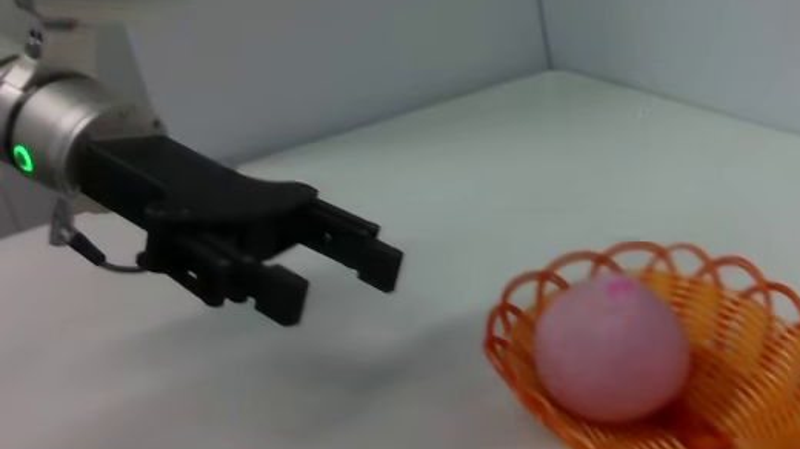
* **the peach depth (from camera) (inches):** 14.9
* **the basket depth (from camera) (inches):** 14.8
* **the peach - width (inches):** 2.5
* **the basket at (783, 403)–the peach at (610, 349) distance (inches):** 2.8
